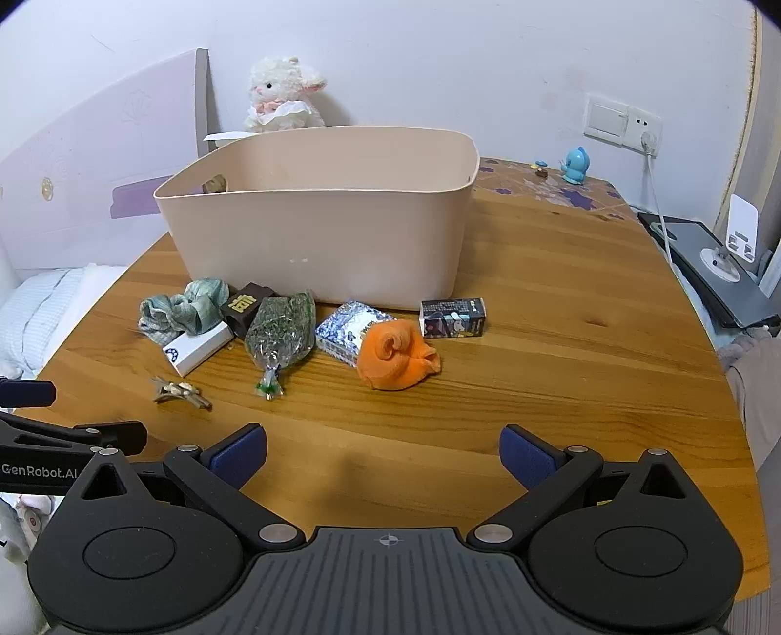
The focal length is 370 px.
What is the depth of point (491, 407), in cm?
24.9
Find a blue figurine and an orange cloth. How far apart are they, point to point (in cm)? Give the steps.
Blue figurine: at (579, 161), depth ≈ 52.6 cm
Orange cloth: at (394, 355), depth ≈ 24.4 cm
Offset across the image ≈ 47.0 cm
Depth offset = 52.6 − 24.4 = 28.2 cm
Straight-line distance = √(offset across the image² + depth offset²) = √(47.0² + 28.2²) = 54.8 cm
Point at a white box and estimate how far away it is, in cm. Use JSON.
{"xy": [185, 351], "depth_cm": 27.3}
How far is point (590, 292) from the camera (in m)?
0.337
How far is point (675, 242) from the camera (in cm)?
49.8
